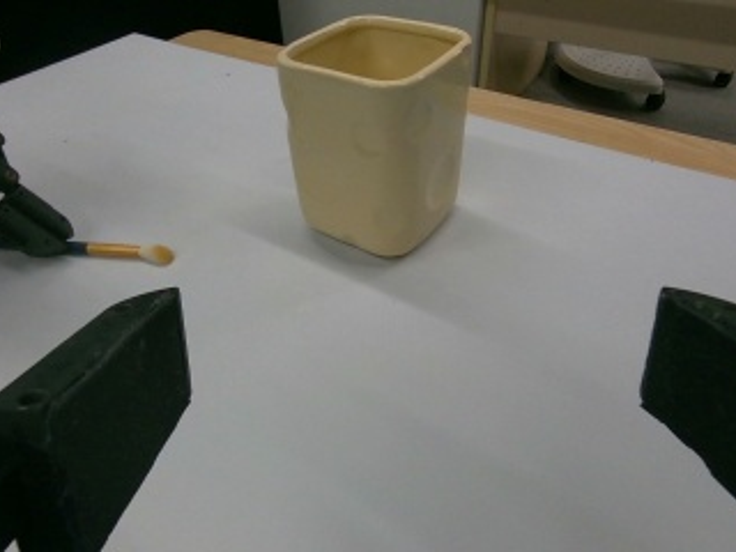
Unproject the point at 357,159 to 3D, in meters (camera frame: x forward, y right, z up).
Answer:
(0.248, -0.005, 0.058)

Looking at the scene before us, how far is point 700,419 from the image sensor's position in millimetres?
84

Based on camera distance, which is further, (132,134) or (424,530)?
(132,134)

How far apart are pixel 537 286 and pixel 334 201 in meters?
0.122

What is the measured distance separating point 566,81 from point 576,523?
77.67 inches

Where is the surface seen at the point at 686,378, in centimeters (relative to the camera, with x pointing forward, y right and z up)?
(8.6, 5.6, -1.8)

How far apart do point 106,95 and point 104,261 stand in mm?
265

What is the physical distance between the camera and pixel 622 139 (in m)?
0.417

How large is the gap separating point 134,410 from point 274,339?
0.183 meters

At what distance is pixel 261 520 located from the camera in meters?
0.191

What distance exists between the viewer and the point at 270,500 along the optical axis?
7.75 inches

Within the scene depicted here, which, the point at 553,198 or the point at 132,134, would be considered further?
the point at 132,134

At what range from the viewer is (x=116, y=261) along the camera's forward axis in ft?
1.007

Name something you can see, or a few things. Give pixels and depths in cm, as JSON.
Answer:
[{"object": "cup", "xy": [376, 132], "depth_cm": 23.3}, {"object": "brush", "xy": [118, 249], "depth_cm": 30.9}]

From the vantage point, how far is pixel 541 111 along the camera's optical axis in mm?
457

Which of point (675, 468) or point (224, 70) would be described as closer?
point (675, 468)

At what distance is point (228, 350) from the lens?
0.252m

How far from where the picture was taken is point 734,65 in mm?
1141
